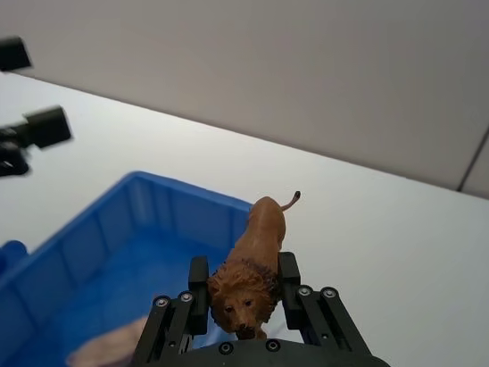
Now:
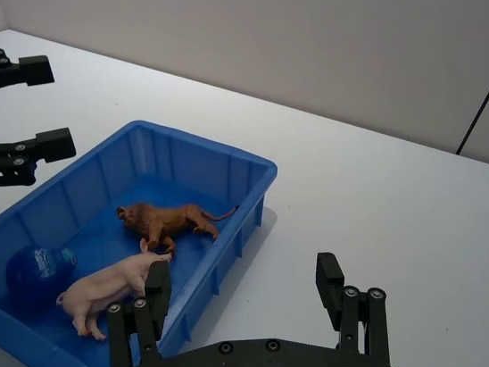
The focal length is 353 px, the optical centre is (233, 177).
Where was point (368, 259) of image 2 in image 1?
[380, 312]
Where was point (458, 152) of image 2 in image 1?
[459, 188]
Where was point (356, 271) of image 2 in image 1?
[369, 326]
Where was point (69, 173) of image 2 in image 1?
[65, 234]
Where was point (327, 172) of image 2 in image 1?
[331, 216]
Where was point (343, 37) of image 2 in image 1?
[340, 78]
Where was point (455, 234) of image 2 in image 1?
[468, 280]
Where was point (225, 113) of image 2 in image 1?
[224, 155]
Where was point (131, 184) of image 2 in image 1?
[130, 237]
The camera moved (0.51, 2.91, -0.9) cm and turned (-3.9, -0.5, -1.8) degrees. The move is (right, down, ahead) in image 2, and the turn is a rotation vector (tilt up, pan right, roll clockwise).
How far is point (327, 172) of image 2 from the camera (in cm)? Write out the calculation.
In image 1: (331, 216)
Lens distortion: small
With the camera's turn undone = (331, 216) rotated by (3.9, 0.5, 1.8) degrees = (333, 195)
Shift in y = 195 − 172 = 23 px
Pixels from centre = 195 − 177 = 18 px
Depth = (focal length × move down − pixels from centre × move ahead) ÷ shift = (353 × 2.91 − 18 × (-0.9)) ÷ 23 = (1027.23 − (-16.2)) ÷ 23 = 1043.43 ÷ 23 = 45.4 cm
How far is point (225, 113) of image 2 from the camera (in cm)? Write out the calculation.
In image 1: (224, 155)
Lens distortion: small
With the camera's turn undone = (224, 155) rotated by (3.9, 0.5, 1.8) degrees = (228, 131)
Shift in y = 131 − 113 = 18 px
Pixels from centre = 131 − 177 = -46 px
Depth = (focal length × move down − pixels from centre × move ahead) ÷ shift = (353 × 2.91 − (-46) × (-0.9)) ÷ 18 = (1027.23 − 41.4) ÷ 18 = 985.83 ÷ 18 = 54.8 cm
